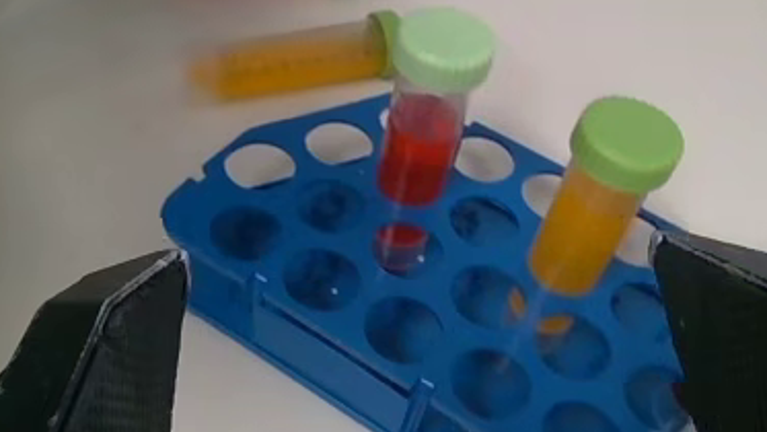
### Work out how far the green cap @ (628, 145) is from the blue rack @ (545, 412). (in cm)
9.0

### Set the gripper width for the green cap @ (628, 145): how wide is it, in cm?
3.2

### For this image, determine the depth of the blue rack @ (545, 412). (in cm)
26.8

